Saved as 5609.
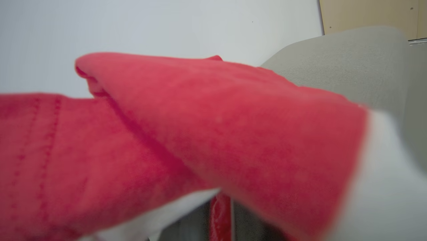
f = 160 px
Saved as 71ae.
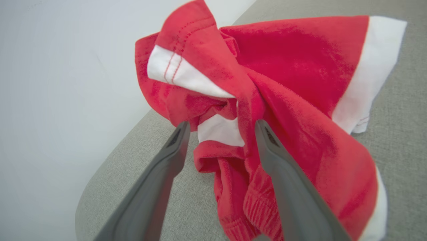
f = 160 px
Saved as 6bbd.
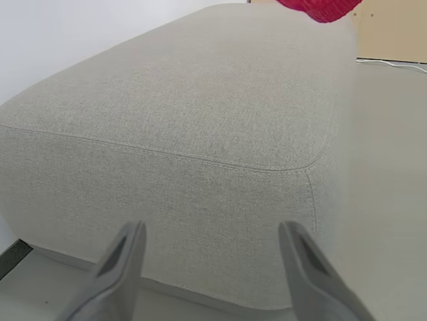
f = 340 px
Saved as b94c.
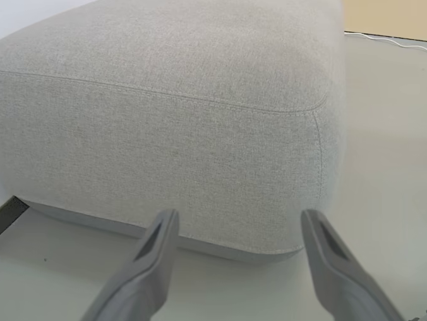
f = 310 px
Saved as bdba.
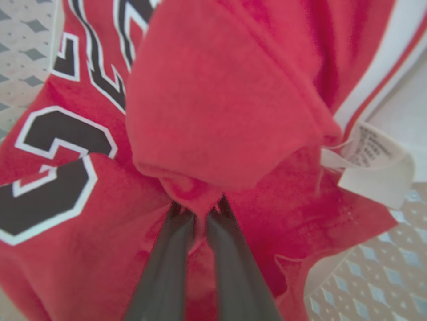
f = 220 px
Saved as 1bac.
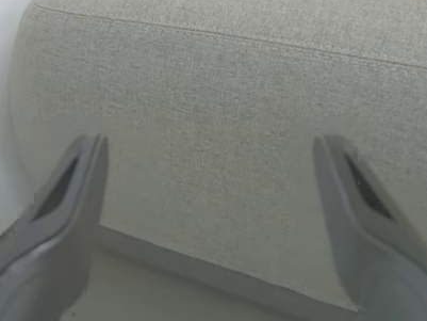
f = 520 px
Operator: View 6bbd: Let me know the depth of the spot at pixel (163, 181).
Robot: Roughly 41.2 cm
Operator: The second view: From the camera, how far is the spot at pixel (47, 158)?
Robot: Roughly 30.9 cm
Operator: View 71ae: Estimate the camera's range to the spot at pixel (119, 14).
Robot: Roughly 33.4 cm
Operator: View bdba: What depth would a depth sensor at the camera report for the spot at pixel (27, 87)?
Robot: Roughly 10.5 cm
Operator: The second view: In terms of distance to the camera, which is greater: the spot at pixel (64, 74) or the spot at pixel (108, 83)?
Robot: The spot at pixel (108, 83)
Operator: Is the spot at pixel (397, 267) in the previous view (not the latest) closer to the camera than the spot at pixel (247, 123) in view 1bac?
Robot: Yes
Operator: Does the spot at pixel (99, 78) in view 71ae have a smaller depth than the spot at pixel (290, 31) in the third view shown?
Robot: Yes
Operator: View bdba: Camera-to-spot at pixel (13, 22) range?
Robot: Roughly 8.5 cm
